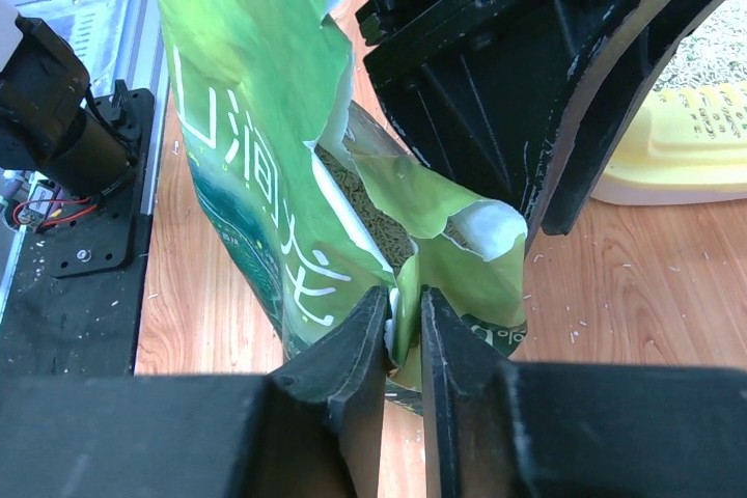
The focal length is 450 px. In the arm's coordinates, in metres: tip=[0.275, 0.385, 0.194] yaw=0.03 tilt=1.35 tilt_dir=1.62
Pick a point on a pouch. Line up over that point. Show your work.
Pouch: pixel (278, 156)
Spot straight below the gripper: (384, 300)
Gap right in the picture ≈ -0.034 m
Gap up in the picture ≈ 0.043 m
Picture right, in the arm's axes = (cos(yaw), sin(yaw)) = (cos(0.03), sin(0.03)) = (1.000, 0.030)
Picture up, in the arm's axes = (-sin(yaw), cos(yaw)) = (-0.030, 1.000)
Move = gap right * picture right + gap up * picture up = -0.034 * (1.000, 0.030) + 0.043 * (-0.030, 1.000) = (-0.035, 0.042) m
Target = tip + move = (0.275, 0.385) + (-0.035, 0.042) = (0.240, 0.427) m
Length of the move = sqrt((-0.035)^2 + 0.042^2) = 0.055 m
Already lined up (within 0.02 m)? 0.055 >= 0.02, so no
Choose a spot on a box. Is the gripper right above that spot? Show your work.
Box: pixel (734, 145)
Spot straight below the gripper: (384, 300)
Gap right in the picture ≈ 0.187 m
Gap up in the picture ≈ 0.113 m
Picture right, in the arm's axes = (cos(yaw), sin(yaw)) = (cos(0.03), sin(0.03)) = (1.000, 0.030)
Picture up, in the arm's axes = (-sin(yaw), cos(yaw)) = (-0.030, 1.000)
Move = gap right * picture right + gap up * picture up = 0.187 * (1.000, 0.030) + 0.113 * (-0.030, 1.000) = (0.184, 0.119) m
Target = tip + move = (0.275, 0.385) + (0.184, 0.119) = (0.459, 0.504) m
Length of the move = sqrt(0.184^2 + 0.119^2) = 0.219 m
Lined up (within 0.02 m)? 0.219 >= 0.02, so no
